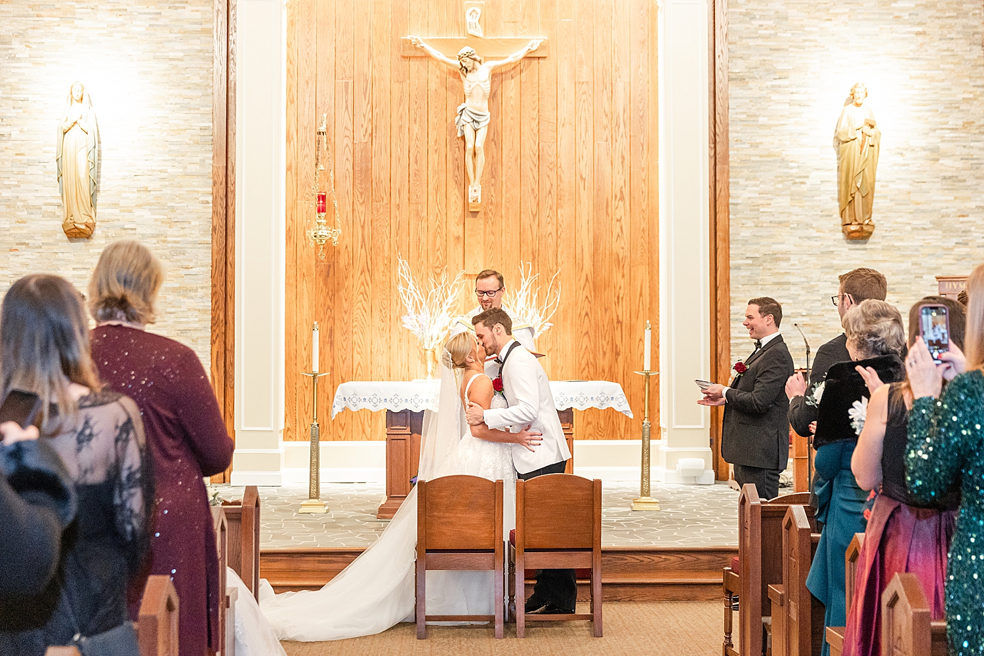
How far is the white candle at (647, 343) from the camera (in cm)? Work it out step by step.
Edges: (647, 320), (647, 371)
True size ≈ 38.5 cm
Size in the image = 371 − 320 = 51 px
Focal length ≈ 930 px
Distance from the camera = focal length × true size ÷ size in the image = 930 × 38.5 ÷ 51 = 702.1 cm
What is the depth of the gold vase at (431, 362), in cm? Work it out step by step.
Edges: (429, 348), (432, 379)
True size ≈ 25.5 cm
Size in the image = √((432 − 429)² + (379 − 348)²) = 31 px
Distance from the camera = focal length × true size ÷ size in the image = 930 × 25.5 ÷ 31 = 765.0 cm
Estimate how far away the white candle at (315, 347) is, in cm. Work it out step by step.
Edges: (315, 322), (315, 372)
True size ≈ 36.5 cm
Size in the image = 372 − 322 = 50 px
Distance from the camera = focal length × true size ÷ size in the image = 930 × 36.5 ÷ 50 = 678.9 cm
